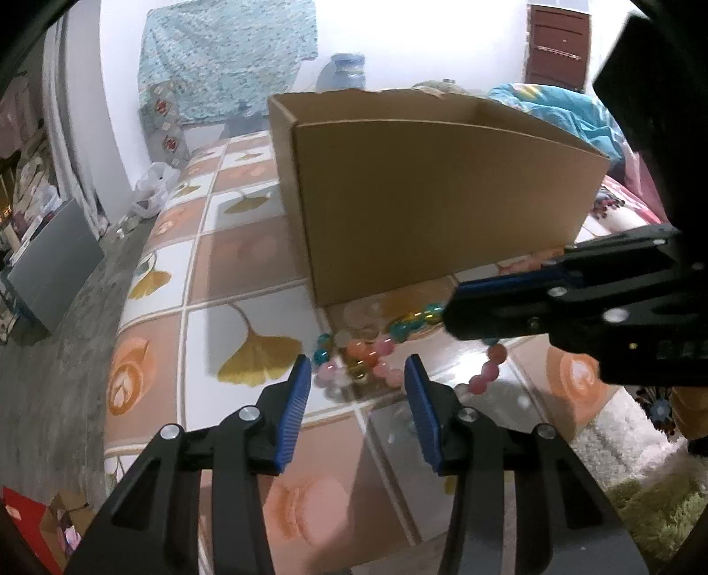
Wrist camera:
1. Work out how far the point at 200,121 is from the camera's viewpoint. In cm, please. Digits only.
143.4
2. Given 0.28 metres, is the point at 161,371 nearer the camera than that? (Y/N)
Y
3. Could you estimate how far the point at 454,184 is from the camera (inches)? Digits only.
5.1
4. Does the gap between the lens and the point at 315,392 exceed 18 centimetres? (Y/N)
N
